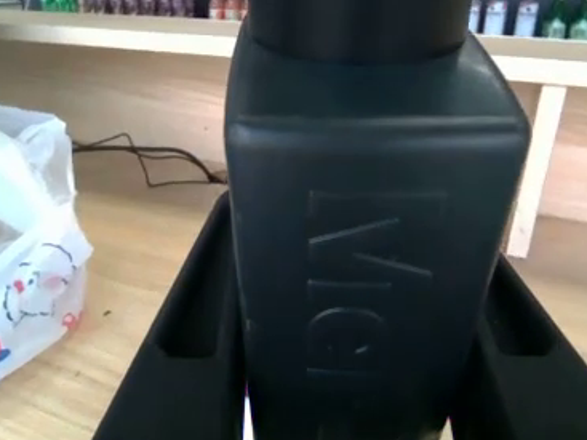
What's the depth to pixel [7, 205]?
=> 0.398 m
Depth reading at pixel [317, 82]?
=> 0.060 m
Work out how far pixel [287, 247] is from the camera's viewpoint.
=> 0.064 m
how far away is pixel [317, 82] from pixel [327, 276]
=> 0.024 m
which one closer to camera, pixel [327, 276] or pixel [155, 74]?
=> pixel [327, 276]
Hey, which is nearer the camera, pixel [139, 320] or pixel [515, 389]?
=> pixel [515, 389]
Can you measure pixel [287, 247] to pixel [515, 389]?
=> 0.038 m
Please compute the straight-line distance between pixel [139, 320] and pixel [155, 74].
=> 0.366 m
